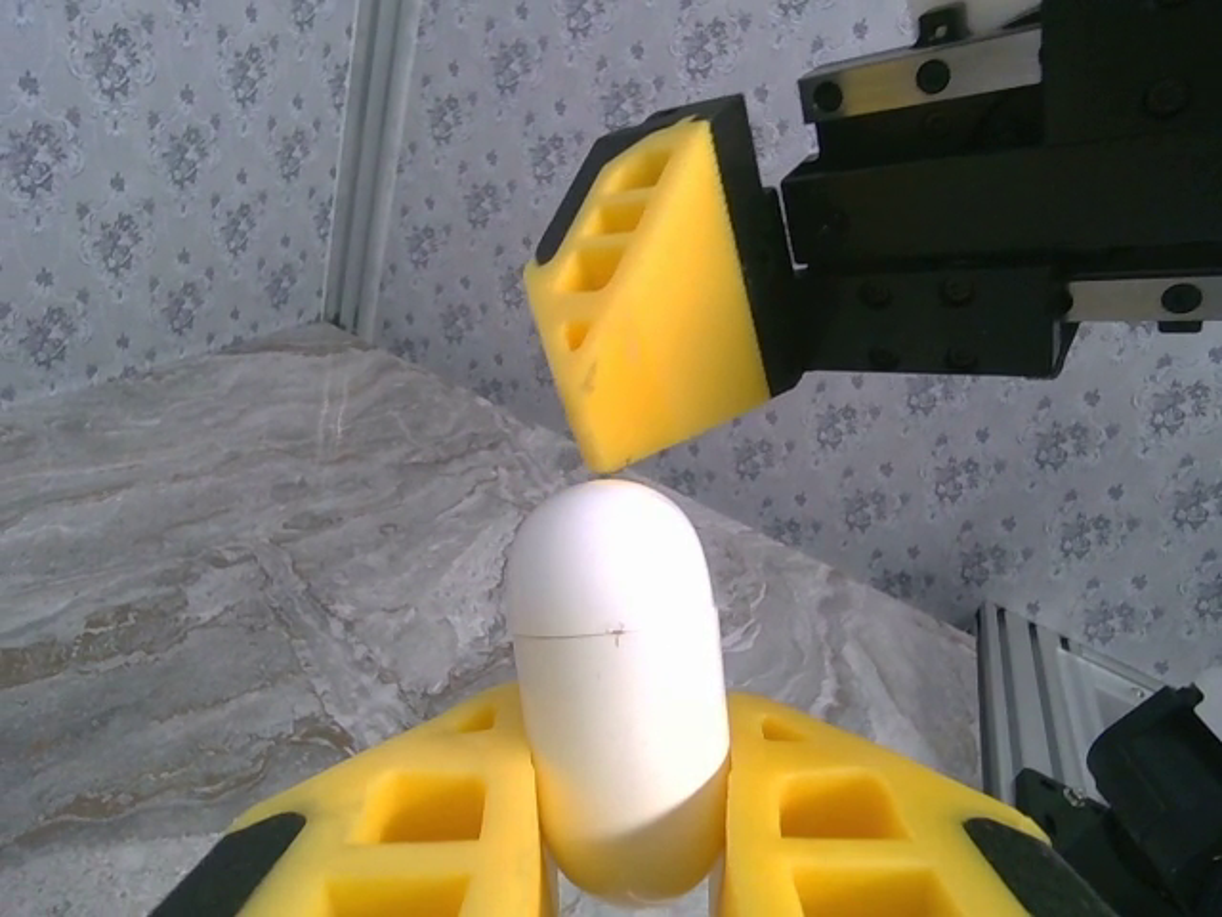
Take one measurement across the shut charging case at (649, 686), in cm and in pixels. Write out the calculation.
True span: about 2.0 cm
Edge pixels: (522, 706), (722, 675)
Apparent span = sqrt((722 - 522)^2 + (706 - 675)^2) = 202 px
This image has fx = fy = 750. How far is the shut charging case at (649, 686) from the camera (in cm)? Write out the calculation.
Depth = focal length * true span / apparent span = 750 * 2.0 / 202 = 7.4 cm
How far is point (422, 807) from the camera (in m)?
0.07
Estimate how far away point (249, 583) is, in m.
0.45
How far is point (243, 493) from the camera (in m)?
0.52
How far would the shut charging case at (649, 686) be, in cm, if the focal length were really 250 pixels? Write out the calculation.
Depth = focal length * true span / apparent span = 250 * 2.0 / 202 = 2.5 cm
